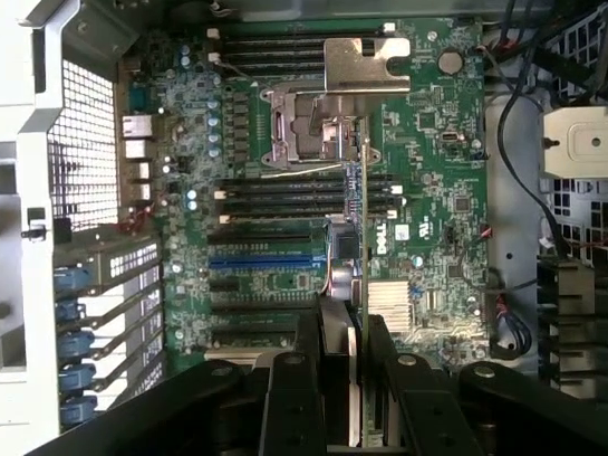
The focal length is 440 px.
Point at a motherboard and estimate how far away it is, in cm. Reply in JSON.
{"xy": [243, 207], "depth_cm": 37.8}
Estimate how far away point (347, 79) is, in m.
0.146
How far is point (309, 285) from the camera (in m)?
0.383
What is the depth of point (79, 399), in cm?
26.7
